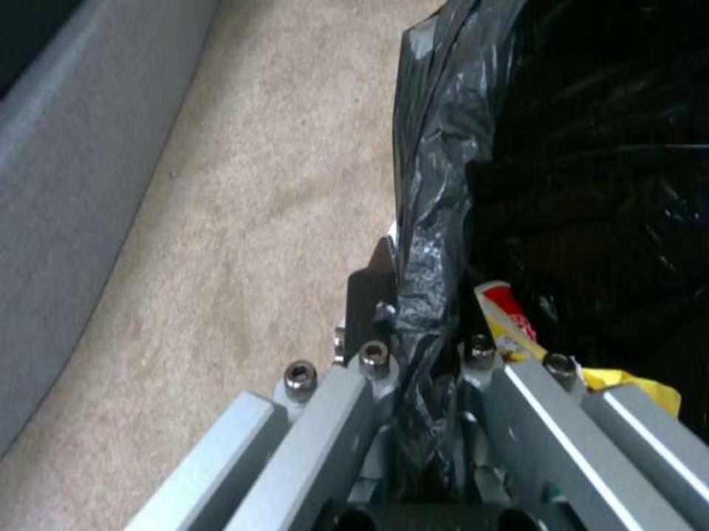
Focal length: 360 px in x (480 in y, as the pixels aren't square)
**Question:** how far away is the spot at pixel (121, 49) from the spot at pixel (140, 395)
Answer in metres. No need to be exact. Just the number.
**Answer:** 0.36

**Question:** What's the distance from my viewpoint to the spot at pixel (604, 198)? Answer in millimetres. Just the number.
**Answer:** 214

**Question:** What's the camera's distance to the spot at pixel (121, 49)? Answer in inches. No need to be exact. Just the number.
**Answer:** 20

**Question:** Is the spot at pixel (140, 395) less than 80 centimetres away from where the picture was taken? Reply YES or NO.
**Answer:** YES

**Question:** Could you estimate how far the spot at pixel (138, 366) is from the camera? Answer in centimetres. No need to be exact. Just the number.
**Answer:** 46

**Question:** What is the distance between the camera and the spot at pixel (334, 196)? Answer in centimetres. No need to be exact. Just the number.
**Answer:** 50

